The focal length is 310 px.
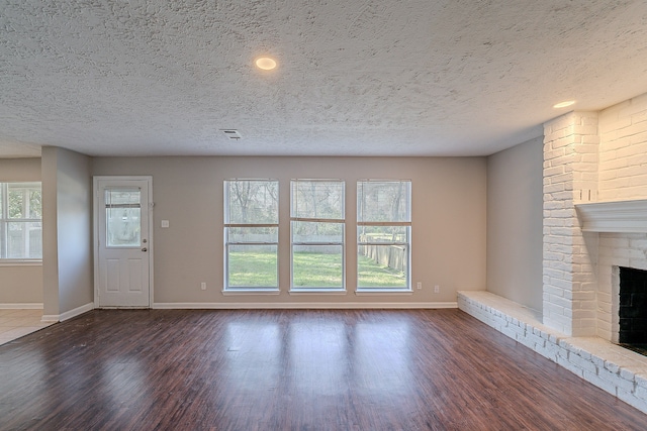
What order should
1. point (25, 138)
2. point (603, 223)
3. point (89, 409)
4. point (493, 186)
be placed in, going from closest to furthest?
point (89, 409) < point (603, 223) < point (25, 138) < point (493, 186)

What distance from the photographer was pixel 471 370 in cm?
295

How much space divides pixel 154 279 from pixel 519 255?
555 centimetres

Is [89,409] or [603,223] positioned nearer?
[89,409]

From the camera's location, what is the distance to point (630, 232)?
2.74 m

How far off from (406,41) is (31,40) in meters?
2.19

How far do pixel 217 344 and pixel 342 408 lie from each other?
182cm

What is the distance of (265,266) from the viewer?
5.10 metres

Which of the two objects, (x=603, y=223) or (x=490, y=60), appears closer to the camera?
(x=490, y=60)

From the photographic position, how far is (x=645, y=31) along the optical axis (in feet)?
5.72

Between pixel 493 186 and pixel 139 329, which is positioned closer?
pixel 139 329

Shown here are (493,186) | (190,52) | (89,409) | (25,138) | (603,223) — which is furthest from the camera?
(493,186)

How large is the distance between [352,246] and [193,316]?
266cm

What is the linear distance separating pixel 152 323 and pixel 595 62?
17.8 feet

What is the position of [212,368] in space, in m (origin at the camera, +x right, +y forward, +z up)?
(-1.07, 2.99, -1.49)

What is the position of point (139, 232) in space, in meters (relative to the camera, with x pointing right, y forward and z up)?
(-3.03, 5.07, -0.28)

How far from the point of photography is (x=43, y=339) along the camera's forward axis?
12.3ft

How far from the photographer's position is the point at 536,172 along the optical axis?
393cm

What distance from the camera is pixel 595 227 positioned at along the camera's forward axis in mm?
2941

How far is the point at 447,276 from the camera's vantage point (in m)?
5.08

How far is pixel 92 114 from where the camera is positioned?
3.07m

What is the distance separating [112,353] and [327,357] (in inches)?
91.7

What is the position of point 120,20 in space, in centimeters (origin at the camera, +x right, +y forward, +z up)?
(-107, 162, 103)
